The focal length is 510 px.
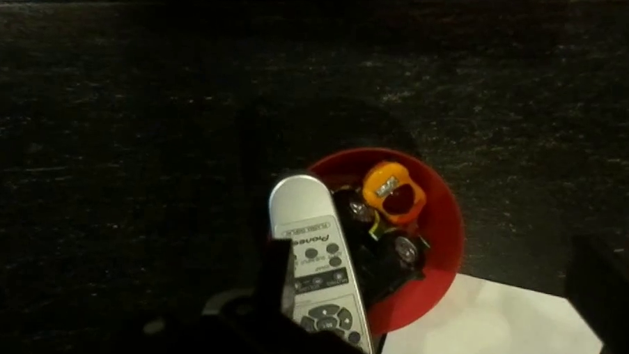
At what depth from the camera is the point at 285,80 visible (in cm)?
33.0

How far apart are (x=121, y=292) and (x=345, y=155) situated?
18.6cm

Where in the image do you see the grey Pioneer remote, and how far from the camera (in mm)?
(318, 247), 282 mm

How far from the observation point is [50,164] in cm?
33.8

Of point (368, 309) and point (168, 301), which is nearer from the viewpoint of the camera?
point (368, 309)

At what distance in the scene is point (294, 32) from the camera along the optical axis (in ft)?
1.065

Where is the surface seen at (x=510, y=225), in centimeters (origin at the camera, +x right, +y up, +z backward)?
(13.8, -3.4, -35.3)

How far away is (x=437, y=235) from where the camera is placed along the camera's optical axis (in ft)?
1.039

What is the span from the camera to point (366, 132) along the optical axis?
0.338 meters

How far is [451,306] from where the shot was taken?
36.5 cm

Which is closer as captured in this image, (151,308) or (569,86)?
(569,86)

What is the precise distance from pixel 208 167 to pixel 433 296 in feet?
0.547

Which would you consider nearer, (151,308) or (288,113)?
(288,113)

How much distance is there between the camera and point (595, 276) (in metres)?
0.140

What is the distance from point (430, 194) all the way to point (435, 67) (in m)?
0.084

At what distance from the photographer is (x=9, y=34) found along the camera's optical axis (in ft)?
1.058

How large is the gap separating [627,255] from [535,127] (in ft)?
0.399

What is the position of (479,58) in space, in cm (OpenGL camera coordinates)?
(10.7, 7.7, -32.9)
